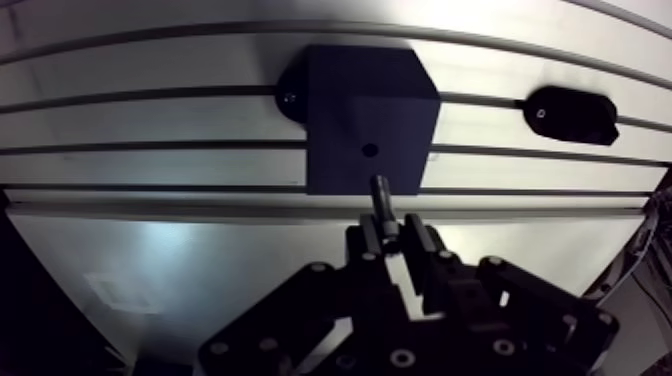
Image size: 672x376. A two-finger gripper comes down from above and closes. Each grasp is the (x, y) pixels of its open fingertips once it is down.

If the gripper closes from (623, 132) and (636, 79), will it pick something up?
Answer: No

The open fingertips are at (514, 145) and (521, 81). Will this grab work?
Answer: No

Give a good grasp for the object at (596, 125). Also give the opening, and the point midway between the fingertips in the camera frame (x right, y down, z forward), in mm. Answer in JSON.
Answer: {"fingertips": [[560, 143], [583, 78]], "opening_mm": 67, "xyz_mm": [213, -67, 271]}

